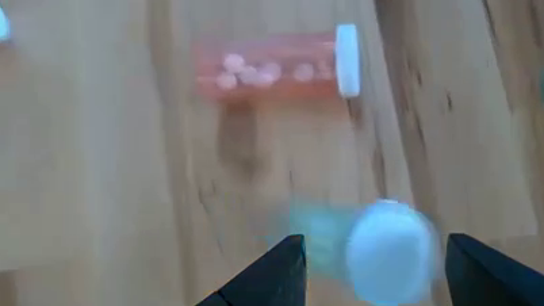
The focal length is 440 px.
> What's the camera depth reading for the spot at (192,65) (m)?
0.196
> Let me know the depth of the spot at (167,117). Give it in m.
0.192
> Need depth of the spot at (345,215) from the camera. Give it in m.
0.166
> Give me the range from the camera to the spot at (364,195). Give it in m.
0.167
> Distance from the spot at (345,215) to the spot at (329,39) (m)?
0.072
